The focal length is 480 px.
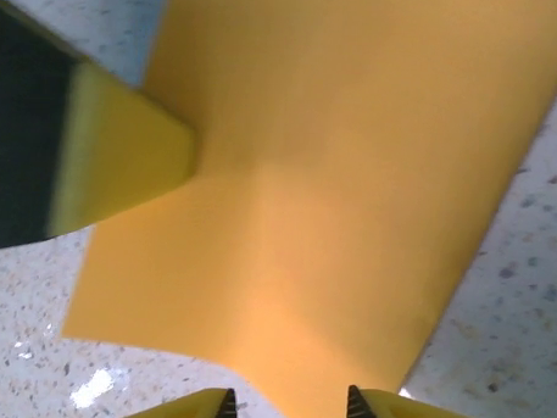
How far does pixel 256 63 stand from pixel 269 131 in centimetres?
1.9

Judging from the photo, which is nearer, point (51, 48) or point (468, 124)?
point (51, 48)

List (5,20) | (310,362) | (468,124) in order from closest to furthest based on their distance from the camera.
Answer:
(5,20) < (468,124) < (310,362)

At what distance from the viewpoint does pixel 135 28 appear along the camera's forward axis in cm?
18.2

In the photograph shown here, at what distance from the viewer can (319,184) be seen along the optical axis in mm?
134

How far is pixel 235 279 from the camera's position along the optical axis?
5.72 inches

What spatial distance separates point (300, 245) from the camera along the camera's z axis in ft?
0.449

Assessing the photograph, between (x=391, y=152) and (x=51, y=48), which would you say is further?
(x=391, y=152)

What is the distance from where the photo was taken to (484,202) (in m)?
0.112

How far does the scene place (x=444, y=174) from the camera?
0.117 m

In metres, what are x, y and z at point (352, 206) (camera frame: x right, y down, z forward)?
(0.020, -0.001, 0.129)

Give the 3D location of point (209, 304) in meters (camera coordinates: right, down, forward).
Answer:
(-0.021, 0.029, 0.146)

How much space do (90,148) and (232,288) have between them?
0.226 ft

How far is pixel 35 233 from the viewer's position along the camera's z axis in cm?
8.8

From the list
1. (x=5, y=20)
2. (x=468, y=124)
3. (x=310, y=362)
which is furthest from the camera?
(x=310, y=362)

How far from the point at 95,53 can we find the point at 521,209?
16.7 centimetres

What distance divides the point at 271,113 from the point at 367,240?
0.046m

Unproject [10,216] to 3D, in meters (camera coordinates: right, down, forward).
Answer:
(-0.048, 0.001, 0.085)

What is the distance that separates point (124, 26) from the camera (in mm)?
185

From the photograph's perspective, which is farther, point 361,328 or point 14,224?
point 361,328

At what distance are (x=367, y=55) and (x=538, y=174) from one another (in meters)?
0.052

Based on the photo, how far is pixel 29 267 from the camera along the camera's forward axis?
0.710ft

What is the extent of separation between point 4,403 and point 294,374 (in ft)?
0.558
